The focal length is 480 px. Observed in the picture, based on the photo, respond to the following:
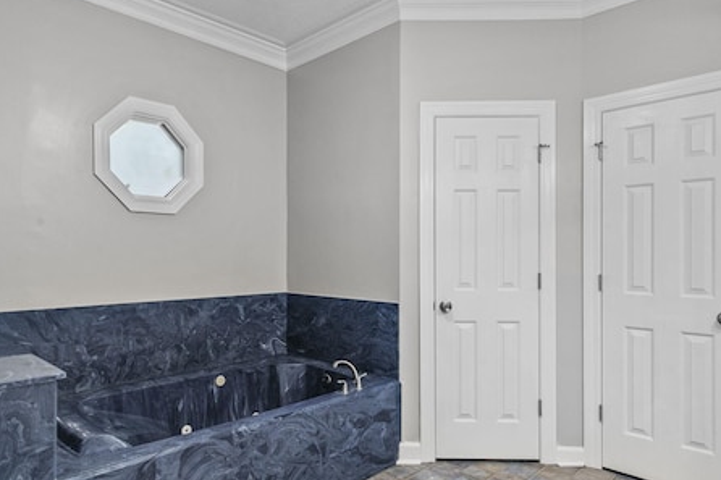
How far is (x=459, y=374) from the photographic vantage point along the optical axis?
2.91m

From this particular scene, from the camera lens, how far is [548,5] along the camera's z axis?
293cm

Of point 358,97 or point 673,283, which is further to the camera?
point 358,97

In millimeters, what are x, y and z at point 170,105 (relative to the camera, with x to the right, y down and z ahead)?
(-1211, -848, 2988)

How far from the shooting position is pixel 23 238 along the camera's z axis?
7.79 ft

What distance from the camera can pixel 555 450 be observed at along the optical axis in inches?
112

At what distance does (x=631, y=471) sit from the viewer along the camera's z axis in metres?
2.70

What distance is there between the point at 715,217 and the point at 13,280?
3.52 metres

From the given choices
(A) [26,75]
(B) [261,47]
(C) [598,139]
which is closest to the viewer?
(A) [26,75]

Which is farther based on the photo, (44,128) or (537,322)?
(537,322)

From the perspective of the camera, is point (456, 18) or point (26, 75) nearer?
point (26, 75)

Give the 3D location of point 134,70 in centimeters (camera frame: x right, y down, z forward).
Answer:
(-136, -102, 282)

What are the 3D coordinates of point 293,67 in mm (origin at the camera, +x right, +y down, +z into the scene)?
(-523, -1316, 3671)

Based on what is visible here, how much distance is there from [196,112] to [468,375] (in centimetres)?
242

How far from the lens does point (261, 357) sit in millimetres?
3390

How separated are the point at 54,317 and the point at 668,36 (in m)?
3.57

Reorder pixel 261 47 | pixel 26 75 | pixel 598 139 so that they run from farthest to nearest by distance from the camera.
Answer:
pixel 261 47
pixel 598 139
pixel 26 75

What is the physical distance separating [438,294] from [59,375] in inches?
81.1

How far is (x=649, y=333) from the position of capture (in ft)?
8.77

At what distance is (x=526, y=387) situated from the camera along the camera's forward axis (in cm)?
289

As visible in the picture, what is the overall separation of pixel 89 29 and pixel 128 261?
1324 mm

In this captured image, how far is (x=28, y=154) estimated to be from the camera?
2.39 meters

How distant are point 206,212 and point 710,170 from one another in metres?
2.86
